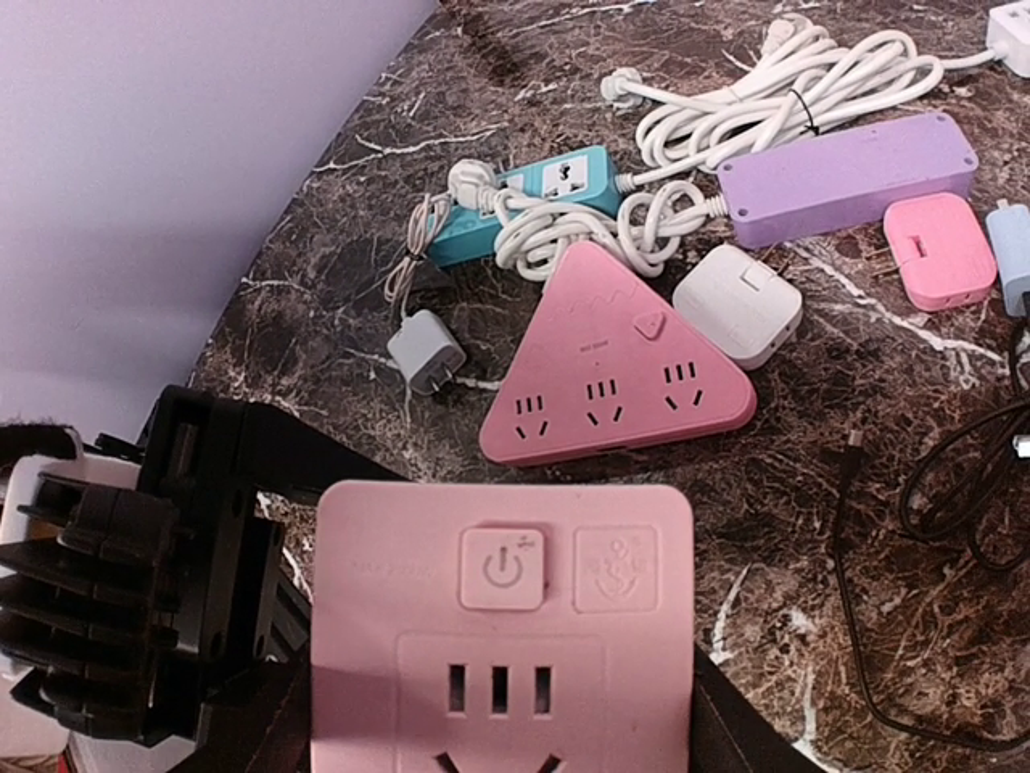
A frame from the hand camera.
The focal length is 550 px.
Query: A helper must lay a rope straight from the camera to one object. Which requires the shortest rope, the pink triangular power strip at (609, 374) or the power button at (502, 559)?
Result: the power button
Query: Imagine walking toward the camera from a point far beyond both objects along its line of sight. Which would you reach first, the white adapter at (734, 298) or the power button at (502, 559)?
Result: the white adapter
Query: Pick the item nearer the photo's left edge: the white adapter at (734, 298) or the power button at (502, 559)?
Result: the power button
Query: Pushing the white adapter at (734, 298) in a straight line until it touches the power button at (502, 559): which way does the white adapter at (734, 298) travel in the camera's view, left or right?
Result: left
